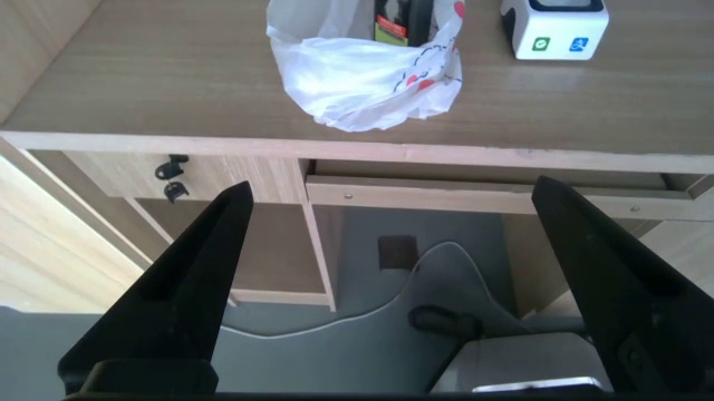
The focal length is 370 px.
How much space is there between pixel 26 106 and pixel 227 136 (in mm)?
247

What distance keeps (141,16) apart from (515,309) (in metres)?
1.01

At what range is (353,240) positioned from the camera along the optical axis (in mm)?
1097

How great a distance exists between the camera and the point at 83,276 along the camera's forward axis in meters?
0.73

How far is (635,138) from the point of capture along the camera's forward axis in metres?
0.40

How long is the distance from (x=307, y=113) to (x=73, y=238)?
1.515ft

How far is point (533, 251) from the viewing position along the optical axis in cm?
90.1

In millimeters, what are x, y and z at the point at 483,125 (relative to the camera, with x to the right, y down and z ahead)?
(138, -90, 401)

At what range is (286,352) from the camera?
93.9cm

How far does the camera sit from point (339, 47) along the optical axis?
0.33m

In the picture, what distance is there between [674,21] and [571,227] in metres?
0.63

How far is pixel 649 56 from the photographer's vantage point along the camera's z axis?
1.559ft

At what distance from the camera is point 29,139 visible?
40.9cm

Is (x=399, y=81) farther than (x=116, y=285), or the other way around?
(x=116, y=285)

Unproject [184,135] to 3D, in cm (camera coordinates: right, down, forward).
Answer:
(-18.3, -7.7, 39.1)

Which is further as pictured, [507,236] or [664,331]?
[507,236]

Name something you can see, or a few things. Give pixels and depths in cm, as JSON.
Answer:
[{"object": "shopping bag", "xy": [368, 67], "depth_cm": 34.2}, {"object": "drawer", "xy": [490, 192], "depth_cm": 47.4}]

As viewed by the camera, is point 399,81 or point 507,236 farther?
point 507,236
